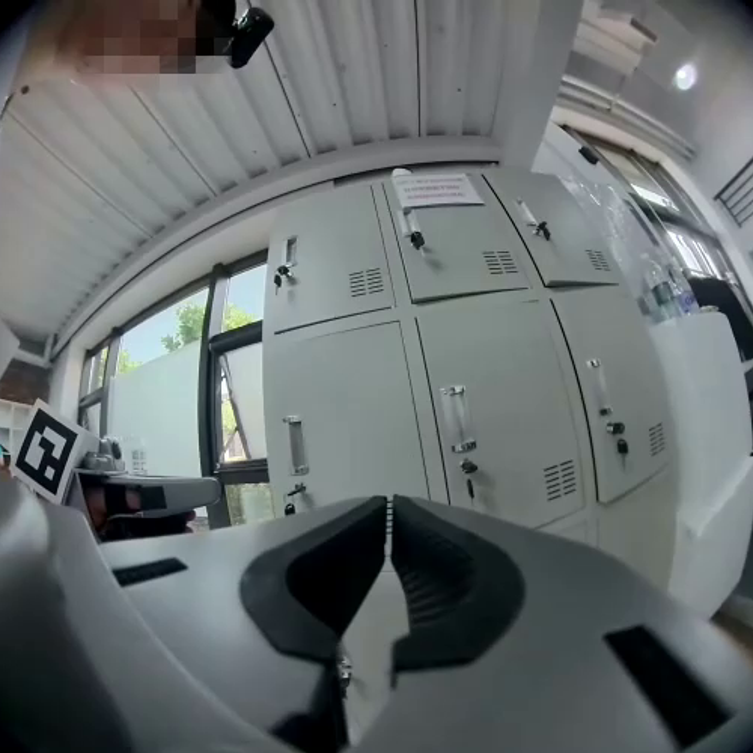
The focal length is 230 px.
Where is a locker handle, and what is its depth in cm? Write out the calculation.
Location: (452, 395)
Edges: (451, 385), (464, 450)
Size in pixels = √((464 - 451)² + (450 - 385)²) = 66 px
Actual size ≈ 11.2 cm
Depth = focal length · actual size / size in pixels = 230 · 11.2 / 66 = 39.0 cm
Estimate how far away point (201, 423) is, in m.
1.168
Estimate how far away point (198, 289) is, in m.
1.455
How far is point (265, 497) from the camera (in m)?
1.163
